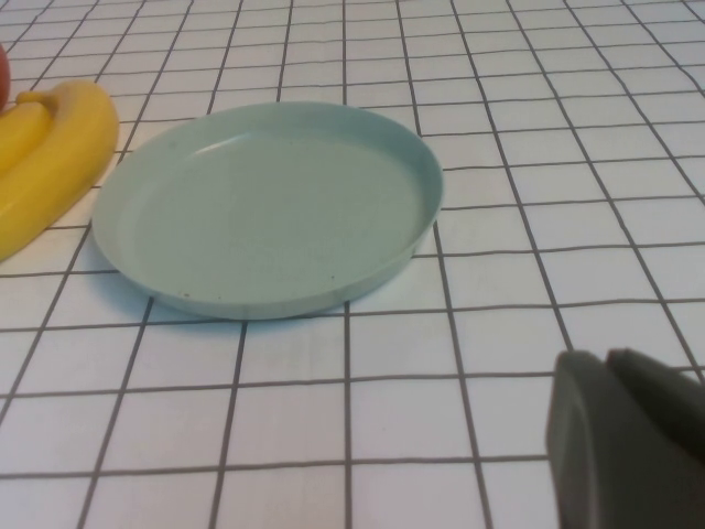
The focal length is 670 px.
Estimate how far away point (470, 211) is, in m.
0.395
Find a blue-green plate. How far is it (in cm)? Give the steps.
Location: (266, 203)
Edge pixels: (93, 232), (443, 190)
Span in pixels = sqrt((443 - 93)^2 + (232 - 190)^2) = 353 px
Actual span ≈ 19.5 cm
Depth = focal length * actual span / span in pixels = 670 * 19.5 / 353 = 37.0 cm
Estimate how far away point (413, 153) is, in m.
0.421
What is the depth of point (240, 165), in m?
0.437
